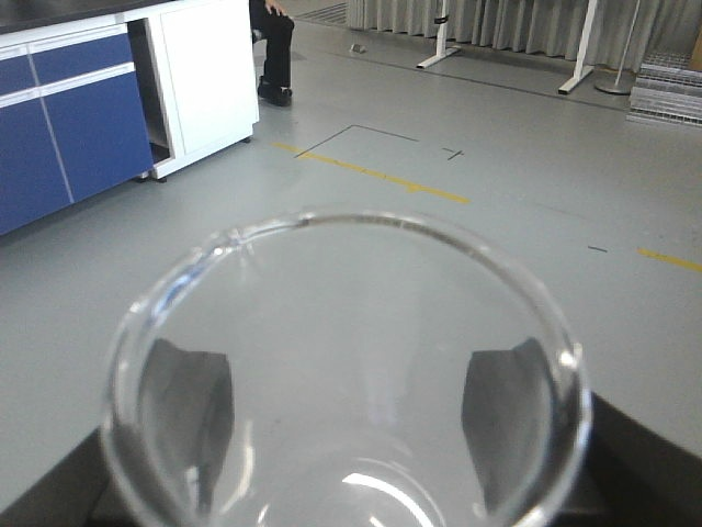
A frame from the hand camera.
Q1. farther from camera: the surface at 687,114 than the surface at 600,352?
A1. yes

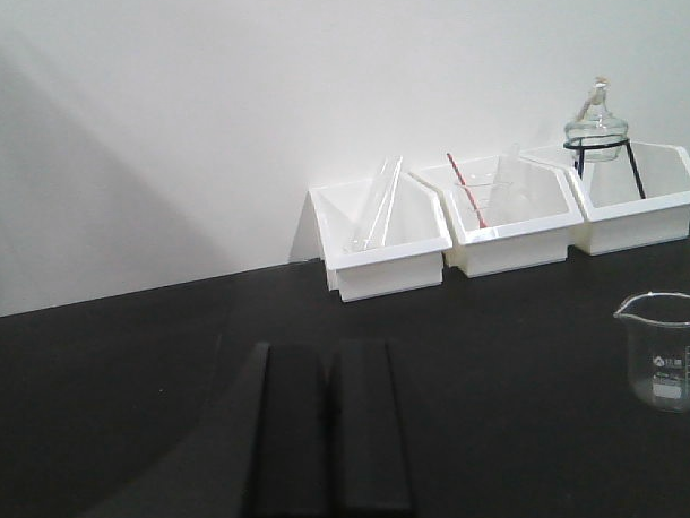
Q2. farther from camera: the surface at 259,424 than the surface at 24,34?
A2. no

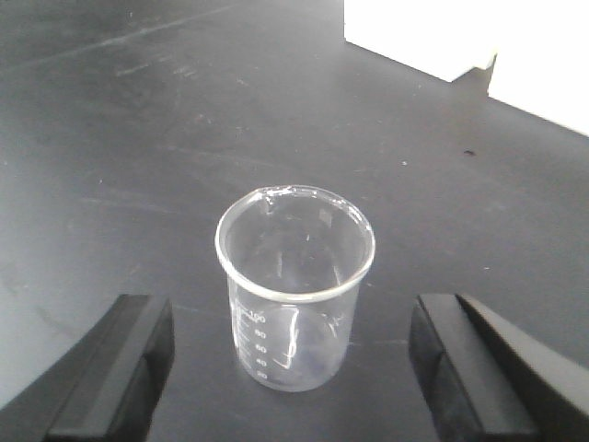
Q3. farther from camera: the surface at 521,392 than the surface at 553,308?
A3. no

